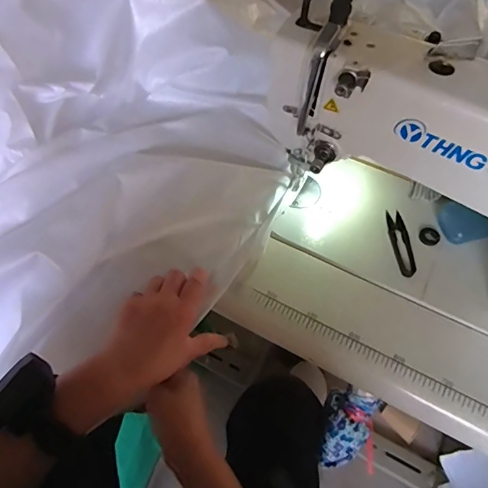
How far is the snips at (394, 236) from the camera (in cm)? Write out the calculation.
Endpoints: (386, 210), (409, 277)
Physical size: about 8.9 cm
Size in the image = sqrt((409 - 386)^2 + (277 - 210)^2) = 71 px
Focal length: about 440 px
Depth = focal length * physical size / size in the image = 440 * 8.9 / 71 = 55.2 cm
